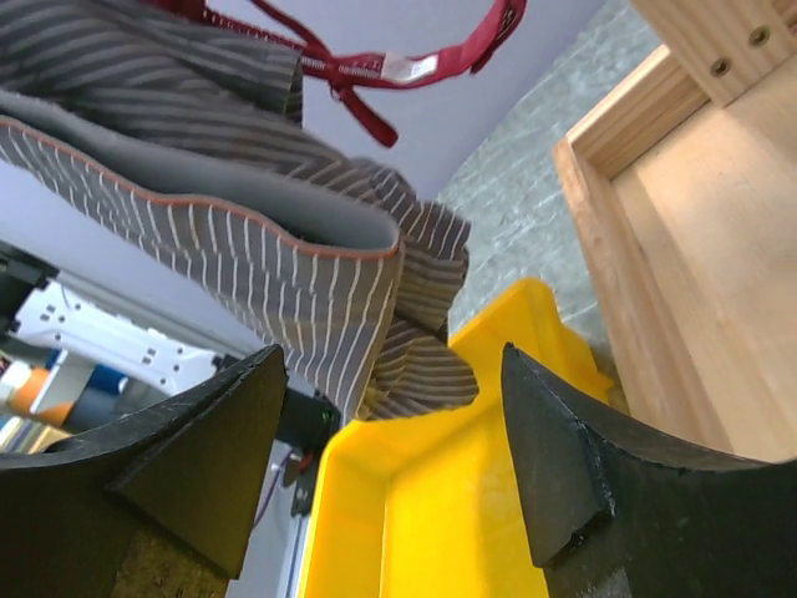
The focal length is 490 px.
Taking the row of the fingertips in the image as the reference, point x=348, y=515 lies below it.
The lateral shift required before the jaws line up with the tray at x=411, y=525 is 8 mm to the right.
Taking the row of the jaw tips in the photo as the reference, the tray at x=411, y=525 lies below it.
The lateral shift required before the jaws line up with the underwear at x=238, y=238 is 55 mm to the left.
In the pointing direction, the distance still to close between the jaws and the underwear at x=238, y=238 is 44 mm.
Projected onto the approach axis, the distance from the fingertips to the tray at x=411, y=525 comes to 22 mm.
